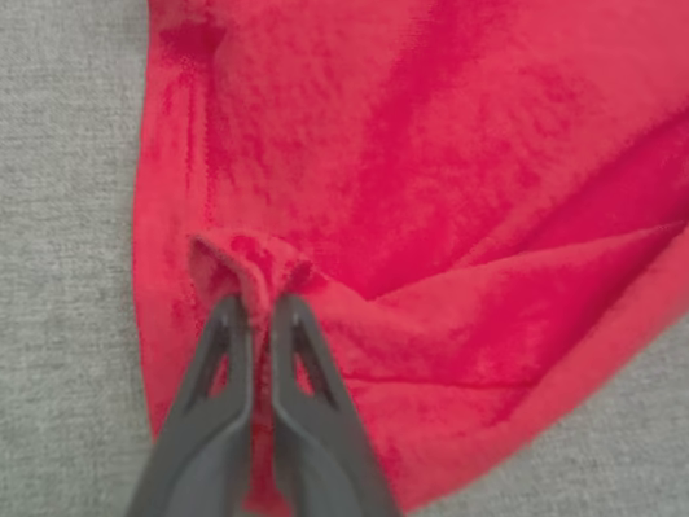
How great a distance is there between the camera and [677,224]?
160mm

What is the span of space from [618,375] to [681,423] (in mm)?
18

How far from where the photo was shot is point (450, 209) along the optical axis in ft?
0.493

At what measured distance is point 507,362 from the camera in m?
0.143

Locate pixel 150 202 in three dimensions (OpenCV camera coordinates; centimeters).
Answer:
(-4.4, -1.3, 13.9)

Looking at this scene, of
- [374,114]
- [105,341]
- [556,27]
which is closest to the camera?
[105,341]

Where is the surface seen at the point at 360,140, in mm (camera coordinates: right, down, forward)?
(3, -27, 147)

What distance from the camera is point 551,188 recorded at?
155 mm

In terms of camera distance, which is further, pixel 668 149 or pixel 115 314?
pixel 668 149

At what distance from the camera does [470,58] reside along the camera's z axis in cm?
16.2

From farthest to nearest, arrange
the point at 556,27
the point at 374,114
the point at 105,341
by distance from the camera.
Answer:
the point at 556,27 > the point at 374,114 > the point at 105,341

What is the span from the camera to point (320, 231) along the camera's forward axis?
143 mm

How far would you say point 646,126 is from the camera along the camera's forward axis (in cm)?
16.3

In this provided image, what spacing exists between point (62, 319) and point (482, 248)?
9.4 centimetres

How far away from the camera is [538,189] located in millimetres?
154

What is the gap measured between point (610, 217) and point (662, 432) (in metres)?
0.052

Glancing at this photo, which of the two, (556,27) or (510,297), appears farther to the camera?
(556,27)

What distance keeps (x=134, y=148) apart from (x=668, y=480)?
0.144 metres

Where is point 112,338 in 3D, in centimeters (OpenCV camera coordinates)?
(-4.8, 1.7, 12.7)

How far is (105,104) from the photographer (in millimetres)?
154

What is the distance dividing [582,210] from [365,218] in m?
0.055

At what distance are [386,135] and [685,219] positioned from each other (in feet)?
0.252
